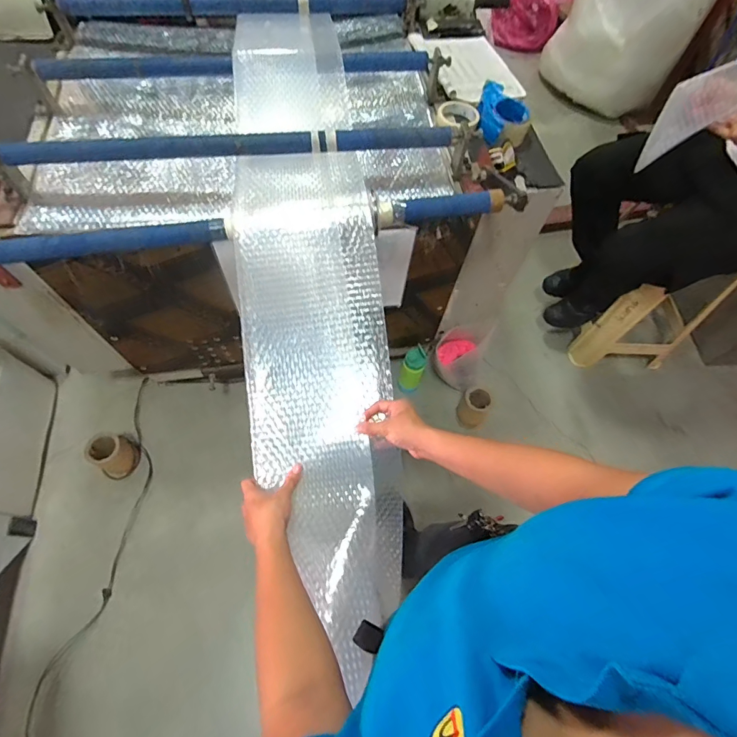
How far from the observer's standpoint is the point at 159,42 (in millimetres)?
1048

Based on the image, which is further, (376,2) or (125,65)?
(376,2)

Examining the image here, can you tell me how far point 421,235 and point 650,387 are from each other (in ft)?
3.93

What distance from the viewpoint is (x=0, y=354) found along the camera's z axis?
116.3cm

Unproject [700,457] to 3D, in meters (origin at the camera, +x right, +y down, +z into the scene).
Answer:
(1.174, 0.318, 1.408)

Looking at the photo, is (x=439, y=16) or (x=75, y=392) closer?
(x=439, y=16)

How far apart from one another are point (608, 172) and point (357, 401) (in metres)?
1.08

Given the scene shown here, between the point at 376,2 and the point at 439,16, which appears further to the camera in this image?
the point at 439,16

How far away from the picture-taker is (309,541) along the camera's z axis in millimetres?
543

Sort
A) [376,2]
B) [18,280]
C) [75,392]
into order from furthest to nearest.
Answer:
1. [75,392]
2. [376,2]
3. [18,280]

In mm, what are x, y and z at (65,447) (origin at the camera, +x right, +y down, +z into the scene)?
(-990, 261, 1310)

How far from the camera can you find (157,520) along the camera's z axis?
1.20 m

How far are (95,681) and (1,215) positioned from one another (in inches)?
44.99

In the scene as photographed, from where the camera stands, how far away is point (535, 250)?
5.362 feet

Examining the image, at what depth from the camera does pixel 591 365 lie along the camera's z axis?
1.53m

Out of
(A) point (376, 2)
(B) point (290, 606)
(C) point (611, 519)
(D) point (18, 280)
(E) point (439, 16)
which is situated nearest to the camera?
(C) point (611, 519)

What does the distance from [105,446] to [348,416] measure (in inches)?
38.76

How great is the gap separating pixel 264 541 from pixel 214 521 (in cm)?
93.4

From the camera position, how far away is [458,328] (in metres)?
1.36

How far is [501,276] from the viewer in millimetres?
1099

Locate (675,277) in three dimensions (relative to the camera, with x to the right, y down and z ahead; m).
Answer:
(0.927, -0.274, 1.214)

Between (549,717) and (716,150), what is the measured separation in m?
1.27

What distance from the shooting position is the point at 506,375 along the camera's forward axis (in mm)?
1492
